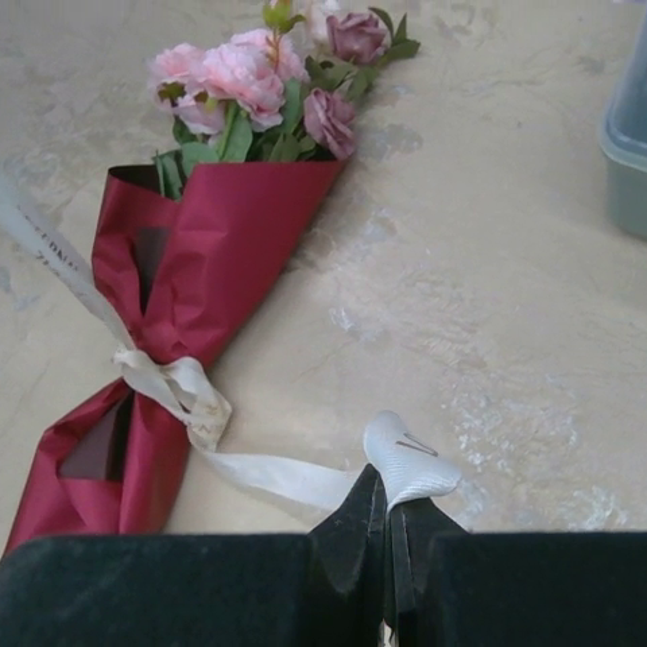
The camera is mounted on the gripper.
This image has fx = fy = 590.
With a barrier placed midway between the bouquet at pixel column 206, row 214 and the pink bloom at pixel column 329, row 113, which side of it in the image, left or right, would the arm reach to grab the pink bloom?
right

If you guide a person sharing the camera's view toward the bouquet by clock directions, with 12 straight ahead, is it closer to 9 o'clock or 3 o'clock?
9 o'clock

